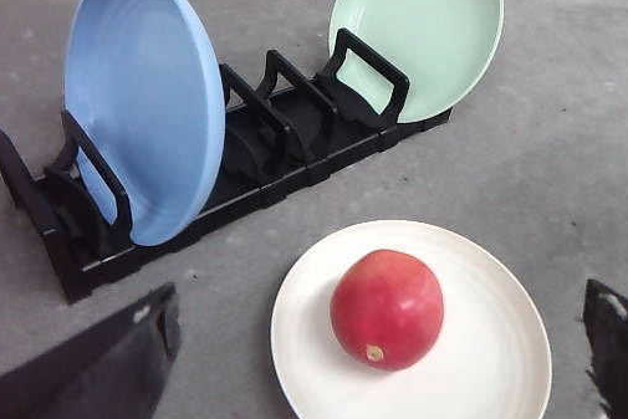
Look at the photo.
| the fruit span across | 7.7 centimeters |
| depth at the fruit | 36.8 centimeters |
| the white plate located at (x=470, y=403) depth value | 40.1 centimeters |
